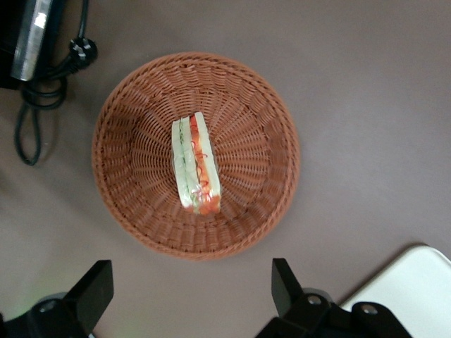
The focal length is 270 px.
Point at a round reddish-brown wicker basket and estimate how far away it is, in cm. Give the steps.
Position in the image: (116, 105)
Opposite edges: (130, 73), (261, 237)
Size in the image = √((261 − 130)² + (237 − 73)²) = 210 px
Physical size ≈ 28.7 cm
Depth = focal length × physical size / size in the image = 270 × 28.7 / 210 = 36.9 cm
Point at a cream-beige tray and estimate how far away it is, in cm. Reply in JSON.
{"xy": [416, 278], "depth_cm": 43.5}
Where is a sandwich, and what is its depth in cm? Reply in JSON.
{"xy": [196, 165], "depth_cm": 33.2}
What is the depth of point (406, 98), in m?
0.388
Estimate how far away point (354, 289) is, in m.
0.451
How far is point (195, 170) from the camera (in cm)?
32.8
